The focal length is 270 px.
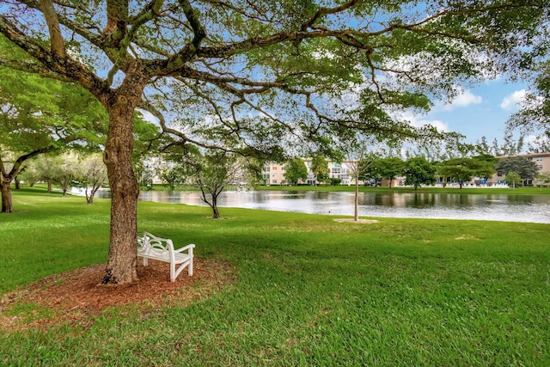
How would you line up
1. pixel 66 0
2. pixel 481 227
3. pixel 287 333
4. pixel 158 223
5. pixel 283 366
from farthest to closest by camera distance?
pixel 158 223 → pixel 481 227 → pixel 66 0 → pixel 287 333 → pixel 283 366

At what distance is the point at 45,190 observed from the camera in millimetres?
45469

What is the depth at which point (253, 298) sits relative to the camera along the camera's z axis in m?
4.21

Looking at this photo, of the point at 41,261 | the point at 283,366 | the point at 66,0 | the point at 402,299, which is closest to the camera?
the point at 283,366

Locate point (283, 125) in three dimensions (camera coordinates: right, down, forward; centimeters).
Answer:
(23, -167, 760)

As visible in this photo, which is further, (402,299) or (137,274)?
(137,274)

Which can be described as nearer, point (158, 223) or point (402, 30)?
point (402, 30)

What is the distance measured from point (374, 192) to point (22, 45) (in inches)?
2395

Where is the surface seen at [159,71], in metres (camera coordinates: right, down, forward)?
(-2.05, -1.98, 4.73)

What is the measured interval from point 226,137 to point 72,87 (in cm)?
489

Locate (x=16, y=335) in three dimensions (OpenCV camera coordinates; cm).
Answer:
(-309, 182, 319)

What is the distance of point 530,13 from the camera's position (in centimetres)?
390

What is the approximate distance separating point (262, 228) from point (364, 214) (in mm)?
11689

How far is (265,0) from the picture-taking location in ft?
14.6

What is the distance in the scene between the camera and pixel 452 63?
17.0ft

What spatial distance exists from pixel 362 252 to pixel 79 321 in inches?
254

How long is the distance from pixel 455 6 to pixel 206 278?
247 inches

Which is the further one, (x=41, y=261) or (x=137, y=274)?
(x=41, y=261)

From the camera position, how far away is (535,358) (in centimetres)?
273

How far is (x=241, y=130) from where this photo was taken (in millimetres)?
8219

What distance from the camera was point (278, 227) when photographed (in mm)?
13656

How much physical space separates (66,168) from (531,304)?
3662cm

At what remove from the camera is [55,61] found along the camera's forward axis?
3994 mm
